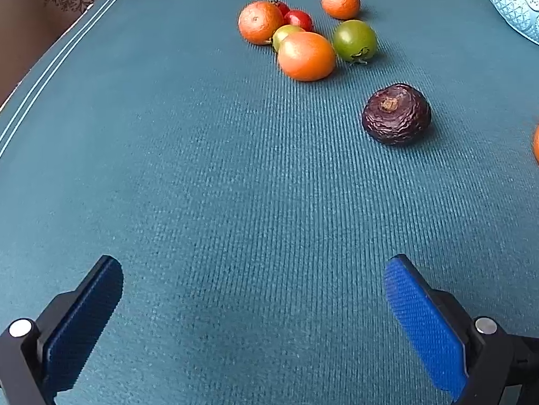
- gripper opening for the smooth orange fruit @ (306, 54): 4.1 centimeters
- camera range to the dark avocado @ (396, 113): 16.9 centimeters
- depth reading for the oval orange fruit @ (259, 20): 25.0 centimeters
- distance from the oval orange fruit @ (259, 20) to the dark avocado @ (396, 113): 14.4 centimeters
